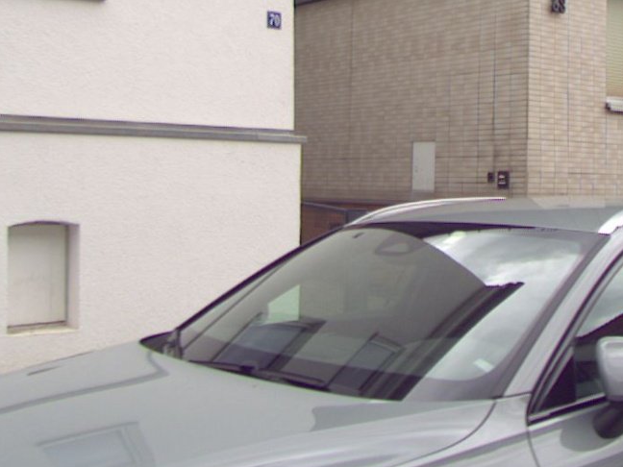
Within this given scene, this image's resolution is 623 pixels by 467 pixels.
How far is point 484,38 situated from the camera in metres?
9.08

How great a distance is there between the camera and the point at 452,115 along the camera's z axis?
372 inches

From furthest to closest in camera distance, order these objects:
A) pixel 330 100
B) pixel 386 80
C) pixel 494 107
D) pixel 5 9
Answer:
pixel 330 100, pixel 386 80, pixel 494 107, pixel 5 9

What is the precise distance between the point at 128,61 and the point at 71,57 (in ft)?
1.26

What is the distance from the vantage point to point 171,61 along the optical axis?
654 cm

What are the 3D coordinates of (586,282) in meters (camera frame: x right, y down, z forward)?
(1.31, 0.23, 4.46)

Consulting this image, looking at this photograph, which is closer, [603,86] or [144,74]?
[144,74]

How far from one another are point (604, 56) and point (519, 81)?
3.78 ft

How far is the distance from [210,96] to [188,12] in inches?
22.4

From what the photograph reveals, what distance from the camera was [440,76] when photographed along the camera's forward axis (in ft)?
31.4

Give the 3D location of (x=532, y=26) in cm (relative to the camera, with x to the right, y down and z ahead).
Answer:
(205, -185, 867)

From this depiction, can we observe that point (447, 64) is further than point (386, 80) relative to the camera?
No

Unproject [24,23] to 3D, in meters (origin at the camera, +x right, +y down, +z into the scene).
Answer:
(-1.75, -1.24, 5.92)

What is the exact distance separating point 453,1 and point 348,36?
5.42ft

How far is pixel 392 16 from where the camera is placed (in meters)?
10.2

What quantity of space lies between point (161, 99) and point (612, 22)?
537 centimetres

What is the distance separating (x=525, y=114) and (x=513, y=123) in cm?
15

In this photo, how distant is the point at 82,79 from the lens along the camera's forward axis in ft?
20.3

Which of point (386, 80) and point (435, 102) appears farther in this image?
point (386, 80)

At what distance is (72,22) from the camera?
6.11m

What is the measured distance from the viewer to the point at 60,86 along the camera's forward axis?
608 cm

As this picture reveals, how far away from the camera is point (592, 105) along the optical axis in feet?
30.3

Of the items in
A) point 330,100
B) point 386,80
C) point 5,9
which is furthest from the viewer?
point 330,100
